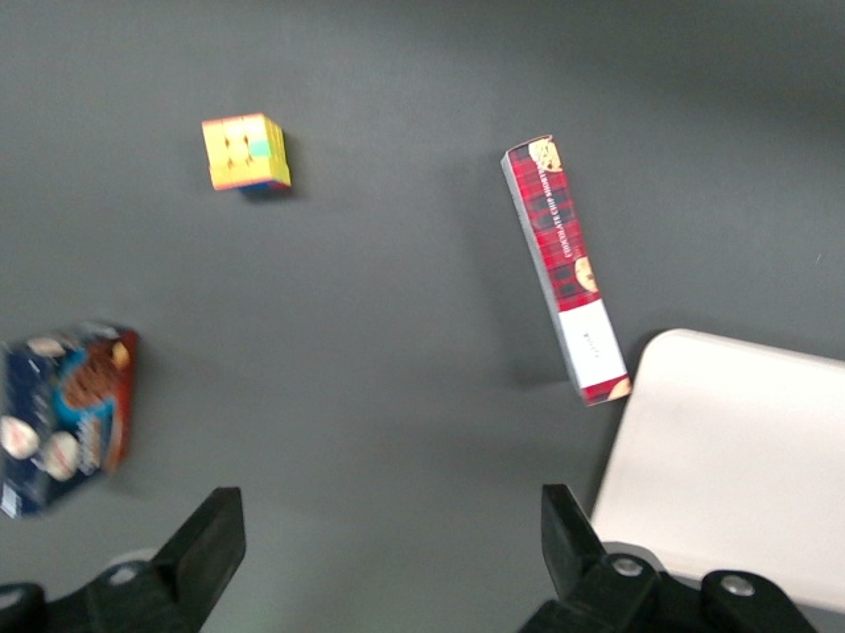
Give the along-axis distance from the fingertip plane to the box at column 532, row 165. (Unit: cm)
29 cm along the approach axis.

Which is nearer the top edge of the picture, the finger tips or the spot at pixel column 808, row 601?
The finger tips are closer to the top edge than the spot at pixel column 808, row 601.

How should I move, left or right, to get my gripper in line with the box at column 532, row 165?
It's right for the box at column 532, row 165.

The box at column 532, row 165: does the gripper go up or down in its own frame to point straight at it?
The gripper should go up.

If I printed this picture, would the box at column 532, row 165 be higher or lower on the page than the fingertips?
The box at column 532, row 165 is higher in the picture.

